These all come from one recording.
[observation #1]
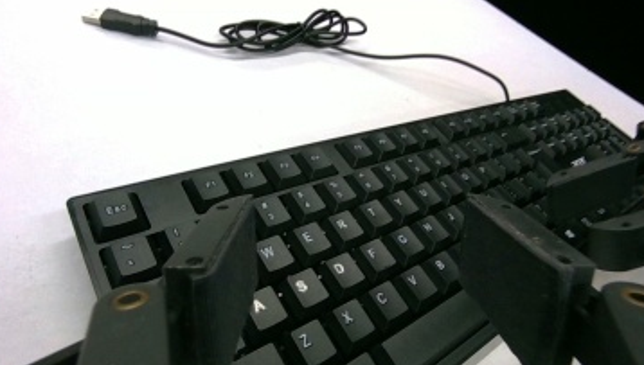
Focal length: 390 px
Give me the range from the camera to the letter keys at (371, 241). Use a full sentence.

The camera sees the letter keys at (371, 241) at a depth of 17.5 cm.

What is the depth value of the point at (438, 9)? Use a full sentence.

The image puts the point at (438, 9) at a depth of 49.9 cm.

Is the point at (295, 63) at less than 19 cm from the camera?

No.

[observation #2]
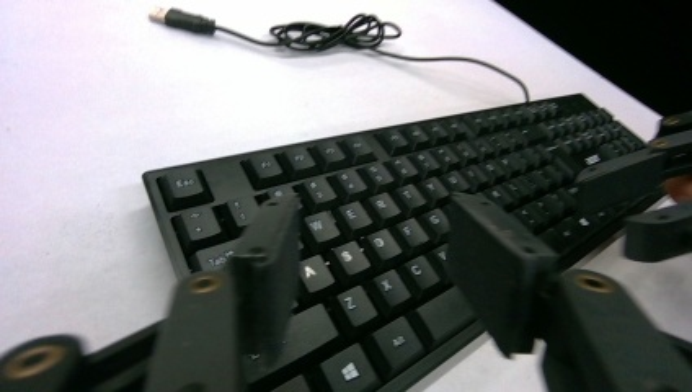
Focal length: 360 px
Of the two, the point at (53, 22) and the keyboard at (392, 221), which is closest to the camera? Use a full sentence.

Of the point at (53, 22) and the keyboard at (392, 221), the one in front from the camera's view is the keyboard at (392, 221).

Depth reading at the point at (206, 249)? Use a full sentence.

The distance between the lens and the point at (206, 249) is 13.8 cm.

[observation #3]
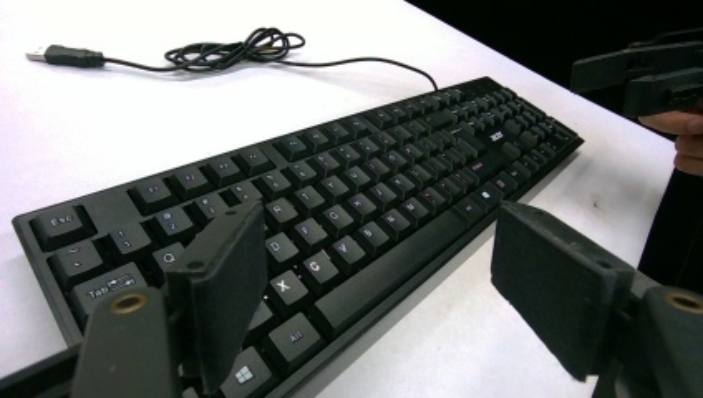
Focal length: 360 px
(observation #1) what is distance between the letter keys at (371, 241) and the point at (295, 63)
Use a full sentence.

In the real scene, the letter keys at (371, 241) and the point at (295, 63) are separated by 18.3 cm, point to point.

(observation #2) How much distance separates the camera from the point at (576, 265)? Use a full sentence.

The depth at the point at (576, 265) is 22.3 cm.

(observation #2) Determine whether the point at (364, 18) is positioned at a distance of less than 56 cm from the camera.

Yes.

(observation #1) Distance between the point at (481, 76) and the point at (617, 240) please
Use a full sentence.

The point at (481, 76) and the point at (617, 240) are 27.6 cm apart.

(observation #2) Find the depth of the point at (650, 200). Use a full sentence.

As far as I can tell, the point at (650, 200) is 28.1 cm from the camera.

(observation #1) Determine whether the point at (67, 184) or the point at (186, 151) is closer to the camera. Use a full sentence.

Weighing the point at (67, 184) against the point at (186, 151) for camera distance, the nearer is the point at (67, 184).

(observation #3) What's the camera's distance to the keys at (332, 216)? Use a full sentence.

As far as I can tell, the keys at (332, 216) are 19.4 cm from the camera.

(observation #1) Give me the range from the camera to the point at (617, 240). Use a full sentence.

The depth at the point at (617, 240) is 15.3 cm.

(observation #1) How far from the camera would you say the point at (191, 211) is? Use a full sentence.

The distance between the lens and the point at (191, 211) is 16.3 cm.

